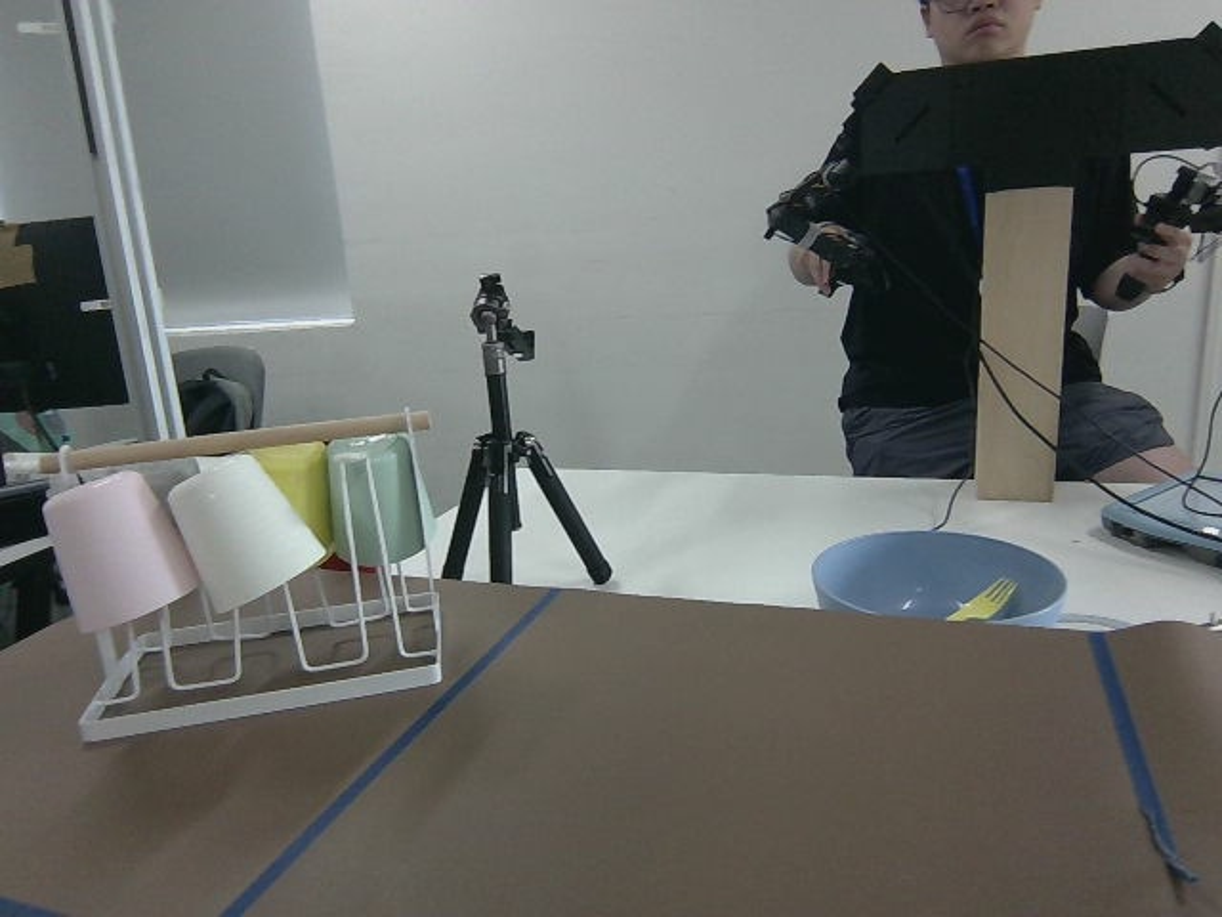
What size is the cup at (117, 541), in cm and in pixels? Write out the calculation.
Physical size ~ 8.6 cm
Edge pixels: (97, 479), (142, 615)
Size in the image = sqrt((142 - 97)**2 + (615 - 479)**2) = 143 px
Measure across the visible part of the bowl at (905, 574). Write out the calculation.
Physical size ~ 19.5 cm
Edge pixels: (812, 567), (1065, 584)
Size in the image = sqrt((1065 - 812)**2 + (584 - 567)**2) = 254 px
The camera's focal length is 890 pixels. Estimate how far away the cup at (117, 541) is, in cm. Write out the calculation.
Depth = focal length * physical size / size in the image = 890 * 8.6 / 143 = 53.5 cm
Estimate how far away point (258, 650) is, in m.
0.66
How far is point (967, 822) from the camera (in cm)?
42.9
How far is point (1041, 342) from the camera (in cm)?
109.8
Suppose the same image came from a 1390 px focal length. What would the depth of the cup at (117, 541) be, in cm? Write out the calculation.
Depth = focal length * physical size / size in the image = 1390 * 8.6 / 143 = 83.6 cm
